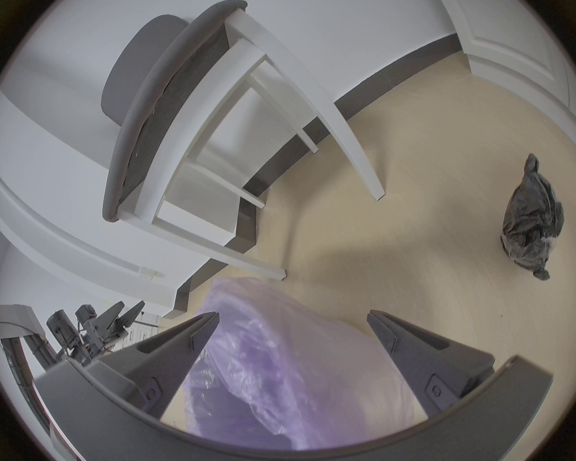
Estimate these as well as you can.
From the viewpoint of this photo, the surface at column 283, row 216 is 0.582m away.
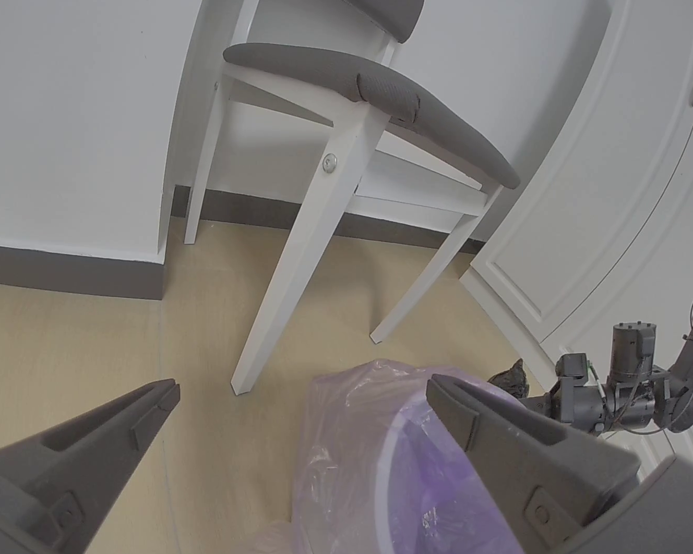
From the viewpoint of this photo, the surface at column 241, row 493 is 0.288m away.
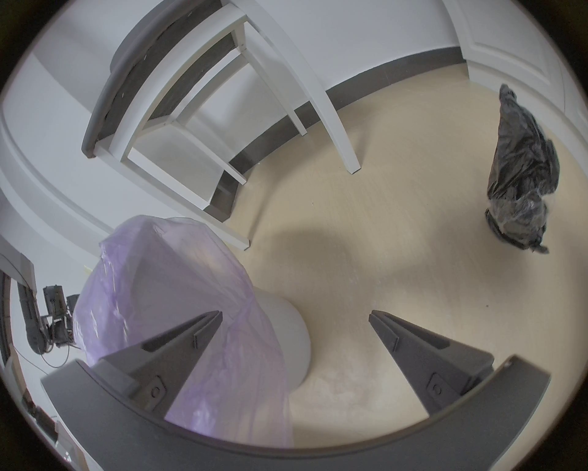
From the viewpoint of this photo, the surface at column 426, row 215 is 0.201m away.
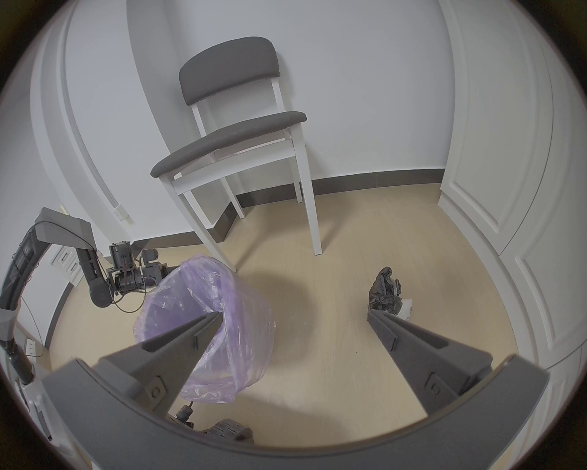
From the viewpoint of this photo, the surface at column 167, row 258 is 0.751m away.
